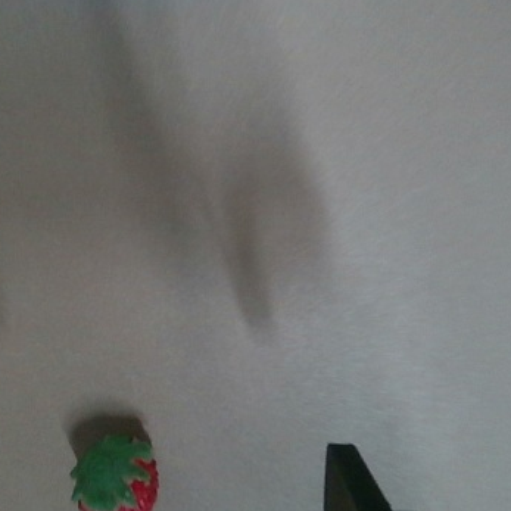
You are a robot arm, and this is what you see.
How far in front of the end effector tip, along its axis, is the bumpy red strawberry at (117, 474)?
2.7 cm

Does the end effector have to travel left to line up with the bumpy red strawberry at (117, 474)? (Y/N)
Y

